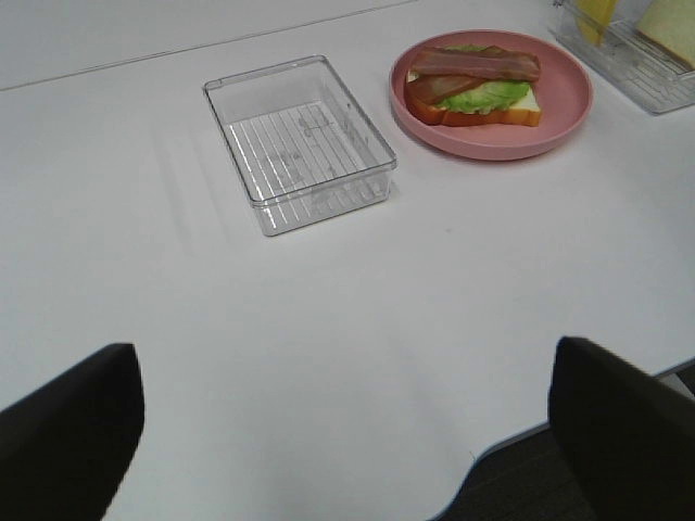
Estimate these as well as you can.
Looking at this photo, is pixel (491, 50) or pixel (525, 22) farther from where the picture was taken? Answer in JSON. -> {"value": "pixel (525, 22)"}
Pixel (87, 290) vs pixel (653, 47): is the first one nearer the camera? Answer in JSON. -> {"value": true}
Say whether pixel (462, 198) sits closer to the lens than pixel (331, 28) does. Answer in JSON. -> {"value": true}
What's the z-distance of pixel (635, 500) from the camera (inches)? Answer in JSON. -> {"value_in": 3.6}
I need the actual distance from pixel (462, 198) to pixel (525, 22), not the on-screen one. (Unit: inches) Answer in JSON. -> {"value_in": 13.5}
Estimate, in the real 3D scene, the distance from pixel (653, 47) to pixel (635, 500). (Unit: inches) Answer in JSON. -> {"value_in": 27.6}
